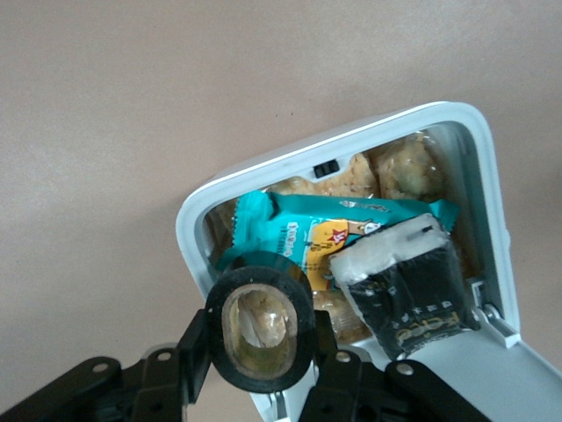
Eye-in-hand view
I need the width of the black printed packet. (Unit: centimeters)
It measures about 4.8cm.
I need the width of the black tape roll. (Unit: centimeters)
It measures about 4.4cm.
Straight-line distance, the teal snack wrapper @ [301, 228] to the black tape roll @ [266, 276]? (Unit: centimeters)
Straight line: 3.3cm.
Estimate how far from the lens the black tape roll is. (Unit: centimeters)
About 13.5cm from the camera.
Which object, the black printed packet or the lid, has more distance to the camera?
That's the lid.
